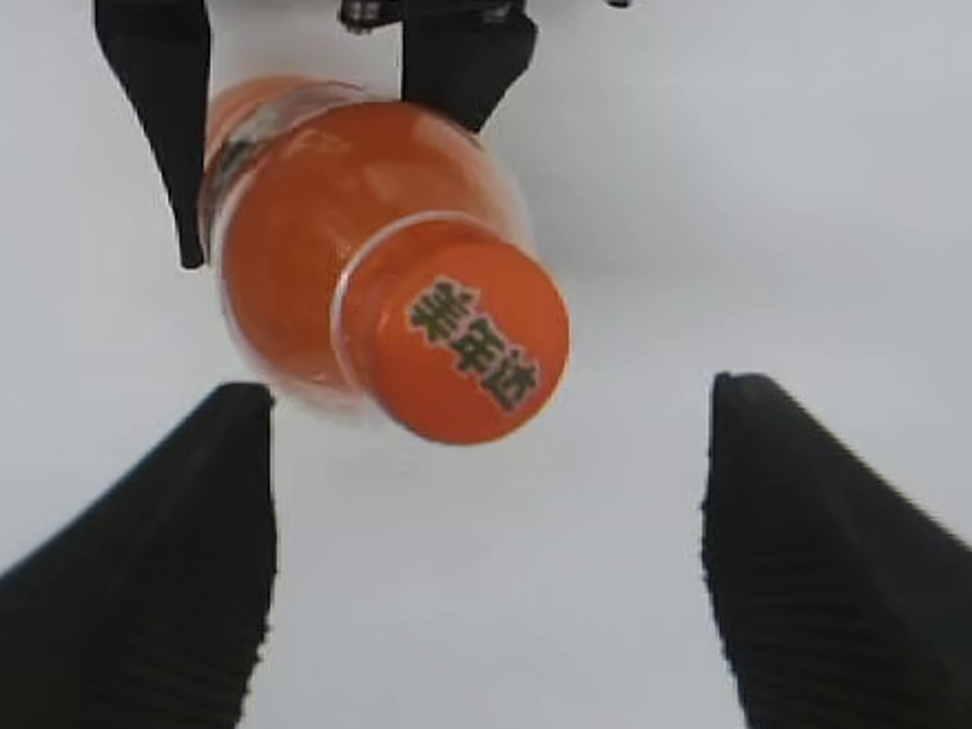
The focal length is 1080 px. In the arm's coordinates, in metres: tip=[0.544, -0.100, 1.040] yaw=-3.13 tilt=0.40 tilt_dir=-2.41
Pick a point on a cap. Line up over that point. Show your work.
Cap: at (457, 329)
Where the gripper would land: (430, 392)
Gap right in the picture ≈ 0.004 m
Gap up in the picture ≈ 0.008 m
Picture right, in the arm's axes = (cos(yaw), sin(yaw)) = (cos(-3.13), sin(-3.13)) = (-1.000, -0.012)
Picture up, in the arm's axes = (-sin(yaw), cos(yaw)) = (0.012, -1.000)
Move = gap right * picture right + gap up * picture up = 0.004 * (-1.000, -0.012) + 0.008 * (0.012, -1.000) = (-0.004, -0.008) m
Goal = tip + move = (0.544, -0.100) + (-0.004, -0.008) = (0.540, -0.108) m
Distance to move = sqrt((-0.004)^2 + (-0.008)^2) = 0.009 m
Lined up before the move (within 0.02 m)? 0.009 < 0.02, so yes
